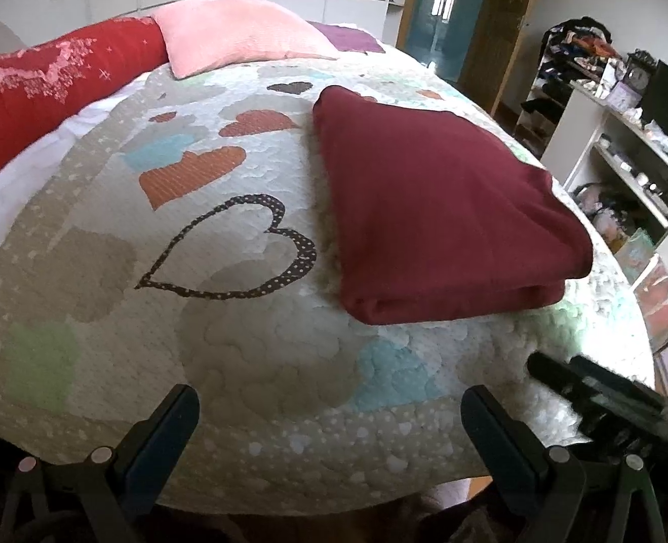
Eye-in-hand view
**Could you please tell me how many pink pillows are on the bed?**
One pink pillow

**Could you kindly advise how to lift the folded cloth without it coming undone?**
Support it from underneath, keeping the layers together

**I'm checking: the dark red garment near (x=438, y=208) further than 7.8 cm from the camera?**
Yes

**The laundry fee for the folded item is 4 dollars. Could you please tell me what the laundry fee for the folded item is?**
The laundry fee is 4 dollars.

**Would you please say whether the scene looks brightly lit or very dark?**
Fairly bright

